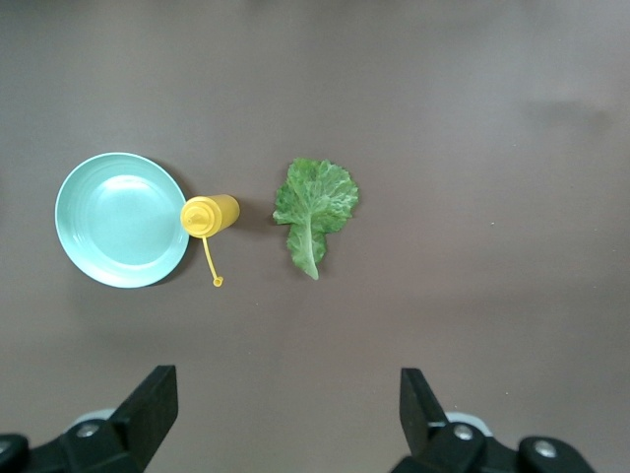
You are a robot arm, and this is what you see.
From the camera, how far is the surface at (292, 238)? (in meters)
0.565 meters

From the camera, how far is the surface at (34, 25)? (in meters)
0.536 meters

From the camera, how far is the surface at (270, 302)? (in meters)
0.597 meters

From the camera, how far is the surface at (421, 331)? (in meters)
0.603 meters

From the camera, how far is the surface at (370, 129)? (in meters)
0.556 meters

From the camera, how far is the surface at (529, 51)? (in meters)
0.538 meters

